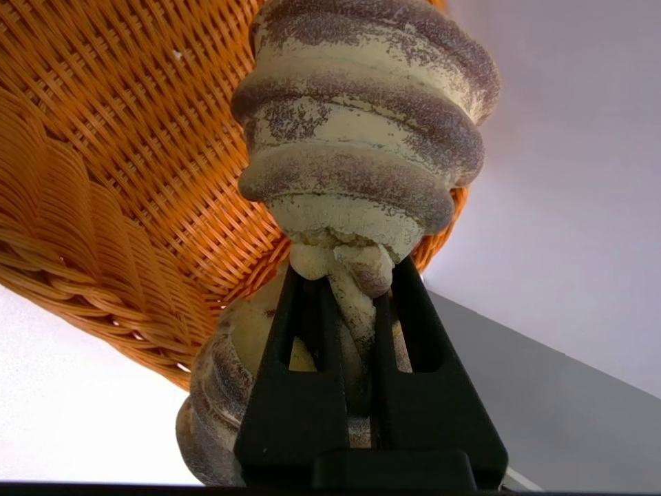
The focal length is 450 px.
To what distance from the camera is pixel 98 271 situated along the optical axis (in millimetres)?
135

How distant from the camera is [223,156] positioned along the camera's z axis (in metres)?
0.238

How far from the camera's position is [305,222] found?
0.288 ft

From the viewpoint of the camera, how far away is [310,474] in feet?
0.200

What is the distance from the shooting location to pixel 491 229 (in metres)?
0.341

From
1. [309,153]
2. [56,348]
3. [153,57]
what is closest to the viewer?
[309,153]

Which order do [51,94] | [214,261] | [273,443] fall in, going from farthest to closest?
[214,261]
[51,94]
[273,443]

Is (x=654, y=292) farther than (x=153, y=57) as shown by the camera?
Yes

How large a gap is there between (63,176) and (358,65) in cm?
12.6

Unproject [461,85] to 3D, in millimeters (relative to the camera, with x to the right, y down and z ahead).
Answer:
(26, -33, 92)

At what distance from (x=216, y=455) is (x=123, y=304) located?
5.9cm

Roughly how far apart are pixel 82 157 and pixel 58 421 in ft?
0.470

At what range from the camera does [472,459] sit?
2.48 inches

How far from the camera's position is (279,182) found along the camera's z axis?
87 millimetres

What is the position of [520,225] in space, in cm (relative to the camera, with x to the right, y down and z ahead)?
(13.1, -1.5, 31.7)

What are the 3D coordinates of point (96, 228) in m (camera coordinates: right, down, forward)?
(-0.085, -0.007, 0.156)

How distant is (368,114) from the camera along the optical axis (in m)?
0.085

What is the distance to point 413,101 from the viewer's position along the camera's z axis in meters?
0.084

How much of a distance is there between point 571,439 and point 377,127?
71.5 cm

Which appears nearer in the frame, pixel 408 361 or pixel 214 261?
pixel 408 361

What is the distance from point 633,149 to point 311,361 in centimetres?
21.0

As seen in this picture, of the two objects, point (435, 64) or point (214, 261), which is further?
point (214, 261)
